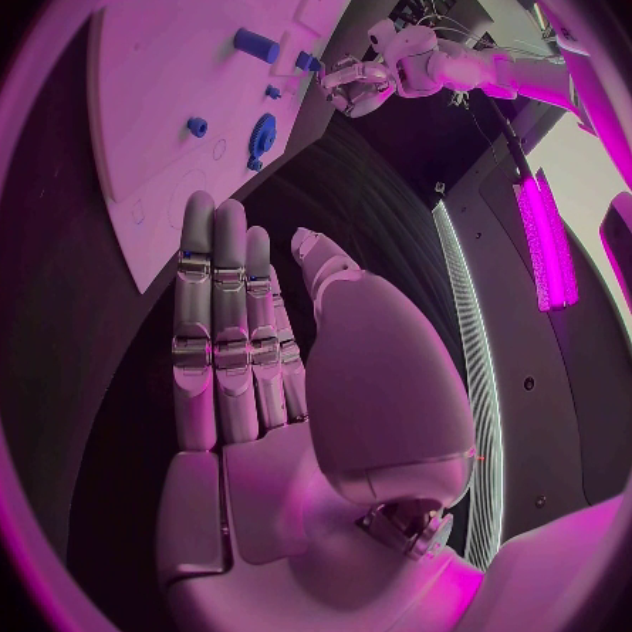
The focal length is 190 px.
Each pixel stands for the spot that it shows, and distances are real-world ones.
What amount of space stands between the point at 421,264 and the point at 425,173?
1690 millimetres

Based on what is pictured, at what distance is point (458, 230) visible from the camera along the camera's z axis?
6.380 feet

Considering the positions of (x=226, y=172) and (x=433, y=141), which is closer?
(x=226, y=172)

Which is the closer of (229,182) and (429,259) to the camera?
(229,182)

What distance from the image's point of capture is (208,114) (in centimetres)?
12.9

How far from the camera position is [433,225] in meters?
2.268

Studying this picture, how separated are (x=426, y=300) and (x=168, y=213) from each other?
1.490m

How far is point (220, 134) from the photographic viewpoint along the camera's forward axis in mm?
167

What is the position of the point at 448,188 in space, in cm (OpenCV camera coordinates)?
(207.7, -160.4, 230.2)

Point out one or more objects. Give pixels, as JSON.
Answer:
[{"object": "task board", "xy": [169, 97]}]

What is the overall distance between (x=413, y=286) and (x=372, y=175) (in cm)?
96.2

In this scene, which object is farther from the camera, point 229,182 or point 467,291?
point 467,291

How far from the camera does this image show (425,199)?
2488 mm

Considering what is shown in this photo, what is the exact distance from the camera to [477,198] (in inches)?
68.53

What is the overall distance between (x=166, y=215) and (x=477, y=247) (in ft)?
8.223

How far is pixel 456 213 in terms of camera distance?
2041 mm

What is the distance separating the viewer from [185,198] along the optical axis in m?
0.178

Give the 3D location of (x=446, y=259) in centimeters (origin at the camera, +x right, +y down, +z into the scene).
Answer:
(161.5, -55.6, 198.6)
